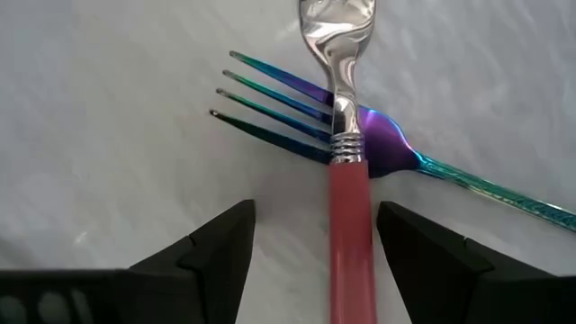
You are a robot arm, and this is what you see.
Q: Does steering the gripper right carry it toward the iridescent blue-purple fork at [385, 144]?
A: Yes
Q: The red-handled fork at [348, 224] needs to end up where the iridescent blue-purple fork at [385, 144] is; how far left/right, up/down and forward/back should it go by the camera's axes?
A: 14 mm right, 27 mm up, 4 mm forward
